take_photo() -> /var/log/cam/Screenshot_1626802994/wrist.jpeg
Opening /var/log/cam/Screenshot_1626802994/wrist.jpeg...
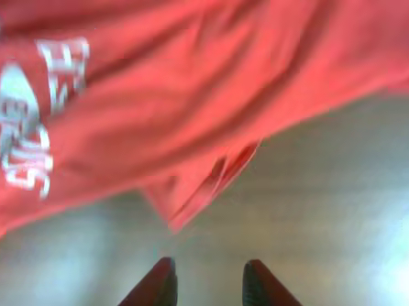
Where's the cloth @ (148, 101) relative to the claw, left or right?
Left
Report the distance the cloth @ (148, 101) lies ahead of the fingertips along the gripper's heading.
223 mm
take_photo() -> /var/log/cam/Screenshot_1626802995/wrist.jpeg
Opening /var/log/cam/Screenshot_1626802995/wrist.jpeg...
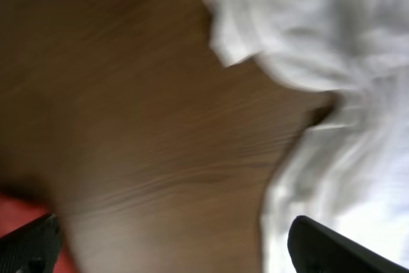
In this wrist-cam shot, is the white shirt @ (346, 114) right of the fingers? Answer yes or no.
Yes
